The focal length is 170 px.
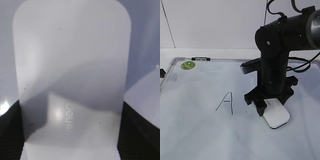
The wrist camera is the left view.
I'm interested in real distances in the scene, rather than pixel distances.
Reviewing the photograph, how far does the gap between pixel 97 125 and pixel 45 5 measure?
0.240ft

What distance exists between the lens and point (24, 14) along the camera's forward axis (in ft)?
0.271

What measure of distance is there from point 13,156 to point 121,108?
6.4cm

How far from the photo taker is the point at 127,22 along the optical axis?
8.6cm

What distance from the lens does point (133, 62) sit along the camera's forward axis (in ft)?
0.442

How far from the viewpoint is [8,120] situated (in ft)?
0.280

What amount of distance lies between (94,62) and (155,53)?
2.59 inches

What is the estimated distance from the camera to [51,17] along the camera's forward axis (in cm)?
8.3

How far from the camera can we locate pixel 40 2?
0.266ft

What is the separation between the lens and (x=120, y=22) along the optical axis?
8.5 centimetres

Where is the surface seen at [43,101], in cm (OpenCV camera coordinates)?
(-2.1, 1.3, 9.9)

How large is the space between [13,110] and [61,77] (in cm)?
3.3

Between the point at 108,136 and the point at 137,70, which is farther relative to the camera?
the point at 137,70

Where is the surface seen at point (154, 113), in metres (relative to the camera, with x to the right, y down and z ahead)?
(0.066, 0.029, 0.157)

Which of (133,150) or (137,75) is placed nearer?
(133,150)

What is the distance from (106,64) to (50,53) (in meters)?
0.030

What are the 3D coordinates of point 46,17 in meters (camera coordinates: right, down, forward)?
(-0.017, -0.031, 0.083)

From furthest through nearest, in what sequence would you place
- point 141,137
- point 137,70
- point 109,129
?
point 137,70, point 109,129, point 141,137

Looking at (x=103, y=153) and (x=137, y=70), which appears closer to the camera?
(x=103, y=153)

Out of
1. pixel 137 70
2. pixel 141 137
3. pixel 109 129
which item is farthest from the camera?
pixel 137 70

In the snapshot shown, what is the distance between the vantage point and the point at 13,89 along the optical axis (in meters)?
0.134

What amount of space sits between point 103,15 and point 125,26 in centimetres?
1.3

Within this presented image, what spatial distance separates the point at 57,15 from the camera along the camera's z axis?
0.083 metres
